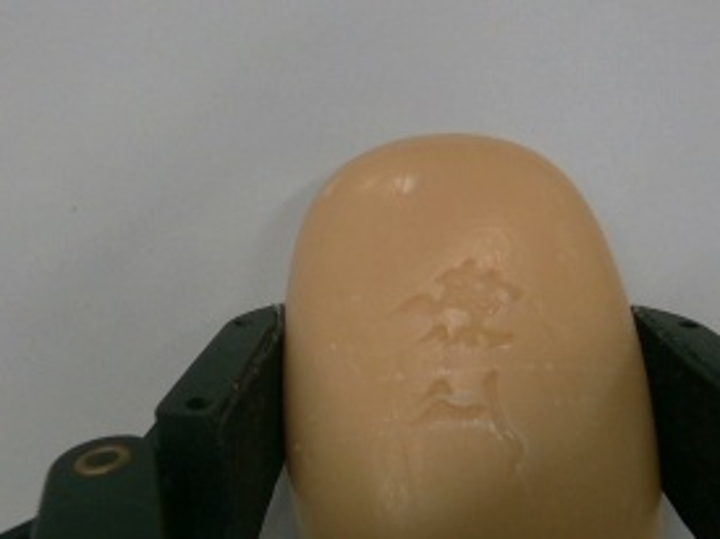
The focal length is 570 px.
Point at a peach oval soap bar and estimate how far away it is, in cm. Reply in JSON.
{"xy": [472, 448], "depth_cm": 7.1}
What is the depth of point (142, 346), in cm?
11.2
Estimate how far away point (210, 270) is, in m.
0.12
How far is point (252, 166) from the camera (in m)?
0.12
